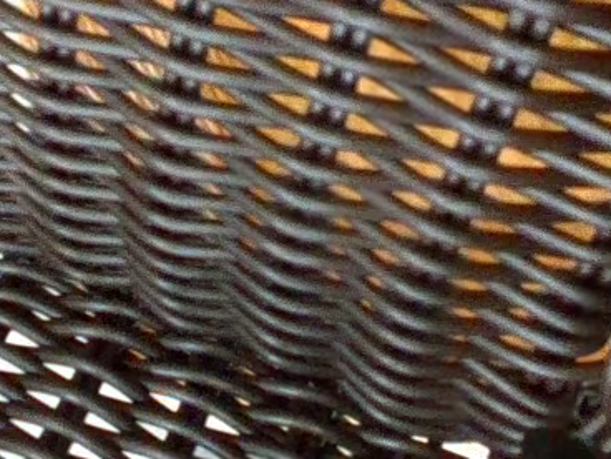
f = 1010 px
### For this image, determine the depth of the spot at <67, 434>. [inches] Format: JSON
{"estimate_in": 7.9}

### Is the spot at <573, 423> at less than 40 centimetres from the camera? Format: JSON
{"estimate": true}

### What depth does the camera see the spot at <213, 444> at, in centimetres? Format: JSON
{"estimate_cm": 19.9}

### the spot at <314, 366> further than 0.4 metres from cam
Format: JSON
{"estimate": false}

